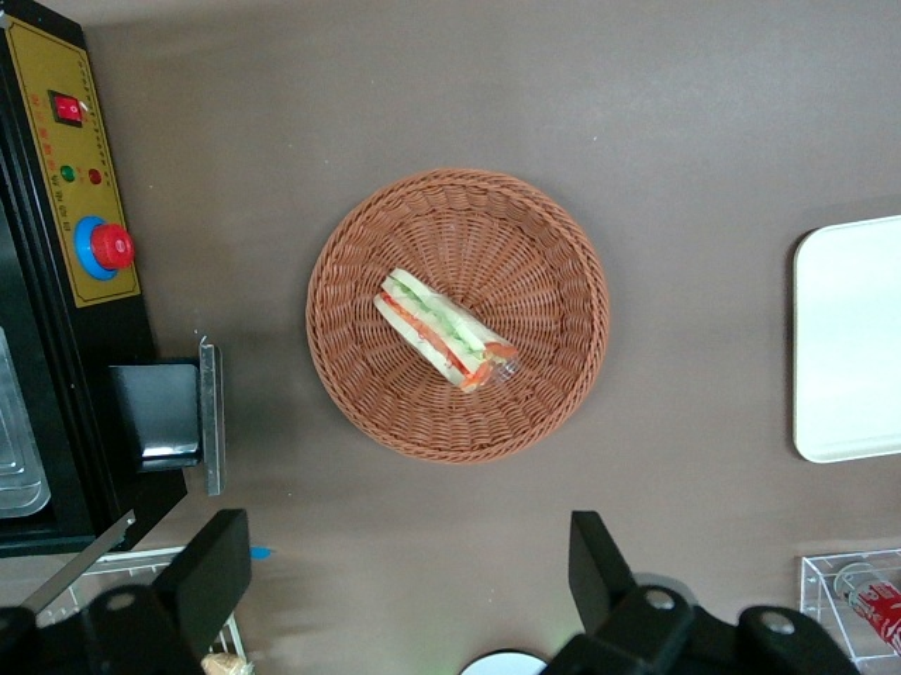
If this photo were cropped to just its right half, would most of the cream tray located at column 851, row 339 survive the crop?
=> yes
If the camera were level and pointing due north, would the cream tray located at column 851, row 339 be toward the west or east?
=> east
